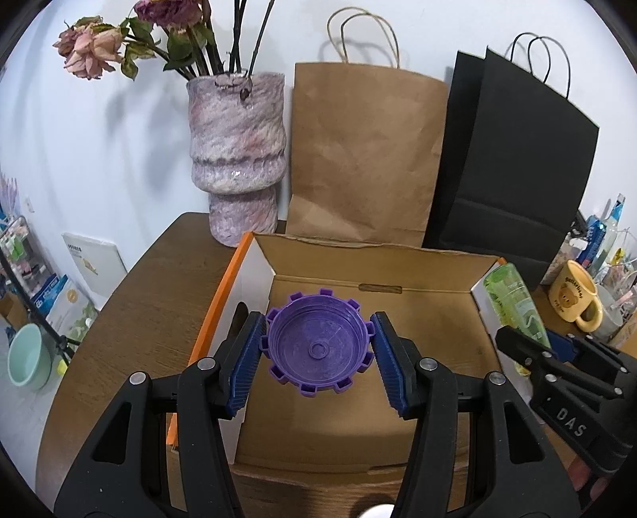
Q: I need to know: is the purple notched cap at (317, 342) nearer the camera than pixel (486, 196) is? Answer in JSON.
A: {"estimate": true}
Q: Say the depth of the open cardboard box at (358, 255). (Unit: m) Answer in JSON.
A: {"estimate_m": 0.274}
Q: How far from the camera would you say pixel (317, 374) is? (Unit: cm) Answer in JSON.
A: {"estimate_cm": 9.9}
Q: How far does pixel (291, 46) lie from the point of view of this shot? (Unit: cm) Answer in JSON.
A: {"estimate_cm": 25.5}
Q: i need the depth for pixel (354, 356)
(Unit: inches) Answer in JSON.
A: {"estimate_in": 4.0}
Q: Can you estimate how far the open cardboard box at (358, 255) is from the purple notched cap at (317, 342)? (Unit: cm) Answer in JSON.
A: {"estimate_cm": 17.5}
